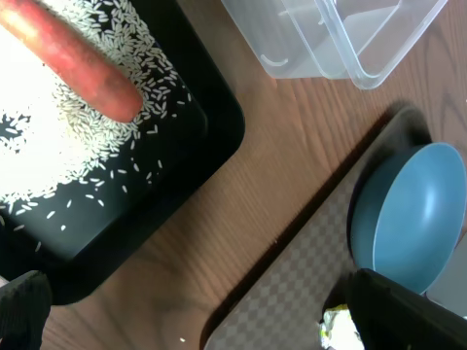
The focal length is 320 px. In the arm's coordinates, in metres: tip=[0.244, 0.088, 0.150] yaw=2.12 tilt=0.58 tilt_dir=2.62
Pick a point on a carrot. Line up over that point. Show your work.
Carrot: at (92, 77)
Going straight down, the gripper lands at: (91, 185)
Error right in the picture ≈ -0.001 m
Error up in the picture ≈ 0.073 m
Picture right, in the arm's axes = (cos(yaw), sin(yaw)) = (cos(2.12), sin(2.12)) = (-0.522, 0.853)
Picture up, in the arm's axes = (-sin(yaw), cos(yaw)) = (-0.853, -0.522)
Move = error right · picture right + error up · picture up = -0.001 · (-0.522, 0.853) + 0.073 · (-0.853, -0.522) = (-0.062, -0.039) m
Goal = tip + move = (0.244, 0.088) + (-0.062, -0.039) = (0.182, 0.049) m
Length of the move = √((-0.062)² + (-0.039)²) = 0.073 m
Lined up already (within 0.02 m)? 0.073 ≥ 0.02, so no
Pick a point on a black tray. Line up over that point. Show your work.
Black tray: at (82, 254)
Going straight down, the gripper lands at: (91, 185)
Error right in the picture ≈ -0.010 m
Error up in the picture ≈ -0.050 m
Picture right, in the arm's axes = (cos(yaw), sin(yaw)) = (cos(2.12), sin(2.12)) = (-0.522, 0.853)
Picture up, in the arm's axes = (-sin(yaw), cos(yaw)) = (-0.853, -0.522)
Move = error right · picture right + error up · picture up = -0.010 · (-0.522, 0.853) + (-0.050) · (-0.853, -0.522) = (0.048, 0.018) m
Goal = tip + move = (0.244, 0.088) + (0.048, 0.018) = (0.292, 0.106) m
Length of the move = √(0.048² + 0.018²) = 0.051 m
Lined up already (within 0.02 m)? 0.051 ≥ 0.02, so no
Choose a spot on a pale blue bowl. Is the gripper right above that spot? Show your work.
Pale blue bowl: at (410, 204)
Going straight down, the gripper lands at: (91, 185)
Error right in the picture ≈ 0.412 m
Error up in the picture ≈ -0.065 m
Picture right, in the arm's axes = (cos(yaw), sin(yaw)) = (cos(2.12), sin(2.12)) = (-0.522, 0.853)
Picture up, in the arm's axes = (-sin(yaw), cos(yaw)) = (-0.853, -0.522)
Move = error right · picture right + error up · picture up = 0.412 · (-0.522, 0.853) + (-0.065) · (-0.853, -0.522) = (-0.160, 0.385) m
Goal = tip + move = (0.244, 0.088) + (-0.160, 0.385) = (0.084, 0.473) m
Length of the move = √((-0.160)² + 0.385²) = 0.417 m
Lined up (within 0.02 m)? 0.417 ≥ 0.02, so no
